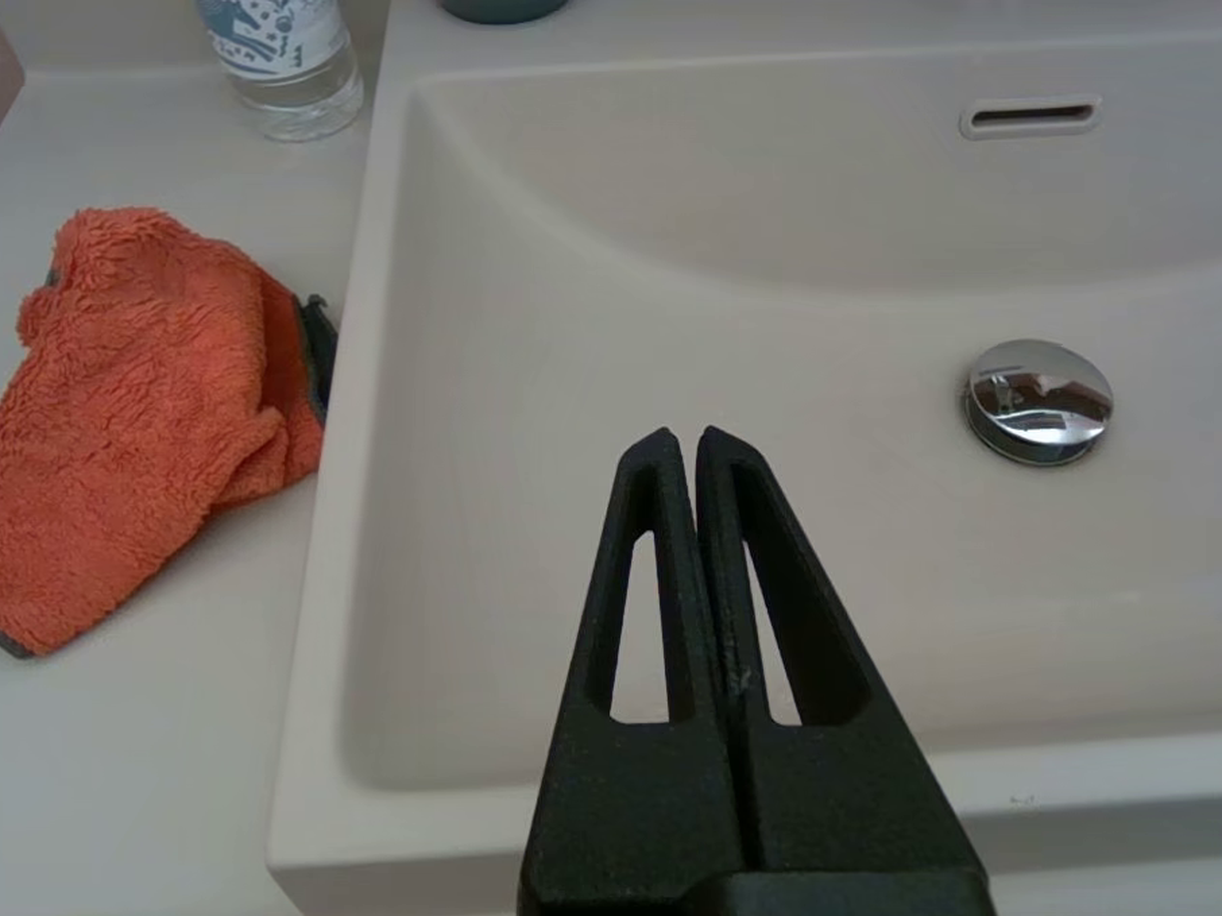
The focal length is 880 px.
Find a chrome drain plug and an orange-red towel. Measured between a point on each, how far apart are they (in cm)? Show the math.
Chrome drain plug: at (1039, 401), depth ≈ 41.9 cm
Orange-red towel: at (124, 417), depth ≈ 29.7 cm
Gap across the image ≈ 36.9 cm
Depth gap = 41.9 - 29.7 = 12.2 cm
Distance = √(gap across the image² + depth gap²) = √(36.9² + 12.2²) = 38.9 cm
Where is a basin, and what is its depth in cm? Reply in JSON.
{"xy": [692, 269], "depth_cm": 46.3}
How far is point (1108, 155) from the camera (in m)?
0.440
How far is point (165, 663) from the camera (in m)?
0.304
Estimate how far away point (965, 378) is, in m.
0.444
